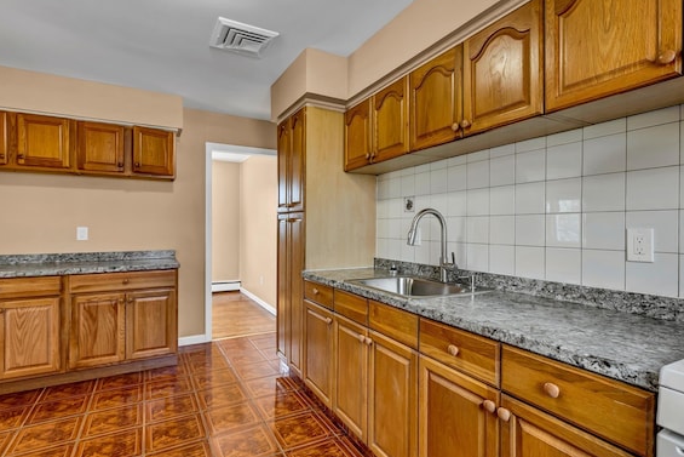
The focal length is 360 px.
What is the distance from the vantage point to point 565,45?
1.24m

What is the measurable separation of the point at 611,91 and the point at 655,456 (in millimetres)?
997

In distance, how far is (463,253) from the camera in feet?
6.67

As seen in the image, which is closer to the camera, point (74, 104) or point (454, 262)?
point (454, 262)

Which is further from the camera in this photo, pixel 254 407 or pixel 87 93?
pixel 87 93

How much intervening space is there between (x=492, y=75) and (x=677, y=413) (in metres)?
1.28

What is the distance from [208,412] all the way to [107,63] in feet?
8.47

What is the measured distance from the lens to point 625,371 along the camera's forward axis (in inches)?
31.8

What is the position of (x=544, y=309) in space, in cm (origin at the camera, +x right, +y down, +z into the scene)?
(77, 31, 137)

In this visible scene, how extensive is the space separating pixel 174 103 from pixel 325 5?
195 cm

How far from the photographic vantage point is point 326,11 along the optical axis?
6.73ft

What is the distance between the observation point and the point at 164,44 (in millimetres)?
2435

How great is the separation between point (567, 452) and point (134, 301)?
300 centimetres

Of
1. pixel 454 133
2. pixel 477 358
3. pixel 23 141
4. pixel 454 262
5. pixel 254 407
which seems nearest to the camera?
pixel 477 358

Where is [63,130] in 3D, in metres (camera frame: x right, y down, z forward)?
(-2.23, -0.79, 2.94)

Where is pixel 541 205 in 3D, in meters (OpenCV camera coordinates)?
(0.90, -0.10, 1.63)

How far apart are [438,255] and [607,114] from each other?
1.13m

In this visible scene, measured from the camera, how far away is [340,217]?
105 inches

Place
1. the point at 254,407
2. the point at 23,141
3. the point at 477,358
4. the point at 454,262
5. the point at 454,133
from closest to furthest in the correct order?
the point at 477,358, the point at 454,133, the point at 454,262, the point at 254,407, the point at 23,141

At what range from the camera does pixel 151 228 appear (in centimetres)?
348

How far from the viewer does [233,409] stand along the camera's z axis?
2373 mm

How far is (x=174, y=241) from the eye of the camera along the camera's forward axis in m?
3.58
